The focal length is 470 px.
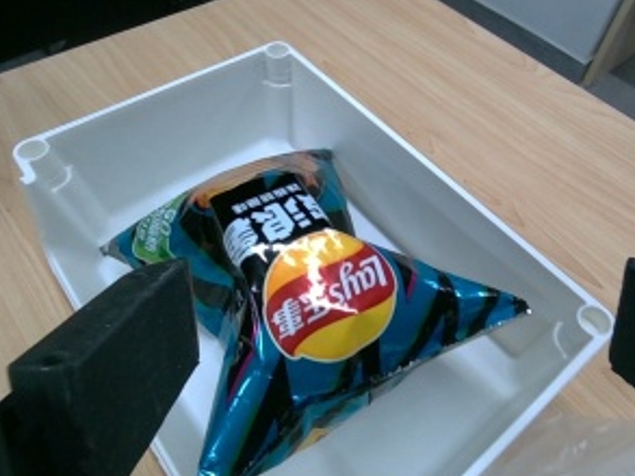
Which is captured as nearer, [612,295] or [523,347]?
[523,347]

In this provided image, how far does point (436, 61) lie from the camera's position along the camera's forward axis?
0.471 m

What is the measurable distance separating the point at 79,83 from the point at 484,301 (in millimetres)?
410

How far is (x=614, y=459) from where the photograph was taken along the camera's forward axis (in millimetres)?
194

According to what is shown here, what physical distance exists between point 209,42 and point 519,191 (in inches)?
13.17

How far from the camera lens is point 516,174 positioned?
15.05 inches

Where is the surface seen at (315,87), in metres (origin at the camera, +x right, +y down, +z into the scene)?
(-0.001, -0.107, 0.339)

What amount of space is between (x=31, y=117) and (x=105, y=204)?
0.147m

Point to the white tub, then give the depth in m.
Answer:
[447, 219], 0.287 m

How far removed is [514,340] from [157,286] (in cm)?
25.3

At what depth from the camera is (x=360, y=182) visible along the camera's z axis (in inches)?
13.71

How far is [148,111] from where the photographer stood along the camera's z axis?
0.321 m

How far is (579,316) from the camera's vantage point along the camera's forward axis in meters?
0.224

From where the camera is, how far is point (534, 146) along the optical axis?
40.1cm

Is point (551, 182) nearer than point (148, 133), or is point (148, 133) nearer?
point (148, 133)

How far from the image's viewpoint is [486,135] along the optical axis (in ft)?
1.344

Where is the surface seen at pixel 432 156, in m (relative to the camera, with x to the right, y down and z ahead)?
(0.098, -0.069, 0.395)

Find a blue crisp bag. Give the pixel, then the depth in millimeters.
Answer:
(328,312), 197 millimeters
